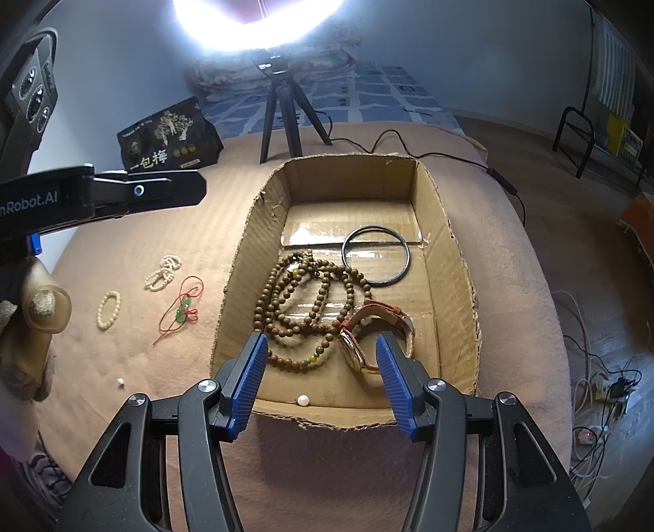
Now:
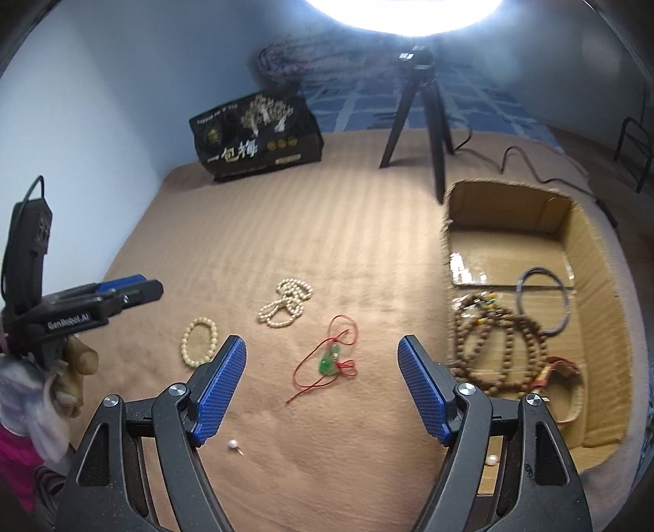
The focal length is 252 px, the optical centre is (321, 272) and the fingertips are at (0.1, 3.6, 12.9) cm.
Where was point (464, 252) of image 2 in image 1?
[299, 220]
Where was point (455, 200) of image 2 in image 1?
[290, 177]
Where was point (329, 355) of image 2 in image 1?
[182, 306]
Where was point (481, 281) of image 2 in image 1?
[308, 242]
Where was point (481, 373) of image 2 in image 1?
[292, 317]
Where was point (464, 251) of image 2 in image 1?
[298, 219]
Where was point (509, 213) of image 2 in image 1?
[348, 183]
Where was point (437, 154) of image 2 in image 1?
[293, 144]
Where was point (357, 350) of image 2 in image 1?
[201, 301]
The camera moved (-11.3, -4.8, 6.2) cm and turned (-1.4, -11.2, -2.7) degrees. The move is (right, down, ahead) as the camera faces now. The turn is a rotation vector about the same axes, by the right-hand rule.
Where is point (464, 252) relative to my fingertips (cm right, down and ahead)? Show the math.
Match in image 1: (299, 220)
Lens distortion: too large to triangulate
Depth ~ 22.9 cm
Right of the camera ~ 14.7 cm
Down from the camera ~ -2.0 cm
Offset = (right, down, depth) - fingertips = (14.7, -2.0, 22.9) - (0.1, 3.6, 12.9) = (14.6, -5.6, 10.0) cm
Would the fingertips close on that exact spot? no
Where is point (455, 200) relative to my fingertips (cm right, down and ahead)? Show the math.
Match in image 1: (290, 177)
Lens distortion: too large to triangulate
Depth ~ 22.6 cm
Right of the camera ~ 13.8 cm
Down from the camera ~ -7.4 cm
Offset = (right, down, depth) - fingertips = (13.8, -7.4, 22.6) - (0.1, 3.6, 12.9) = (13.7, -11.0, 9.7) cm
Would the fingertips close on that exact spot? no
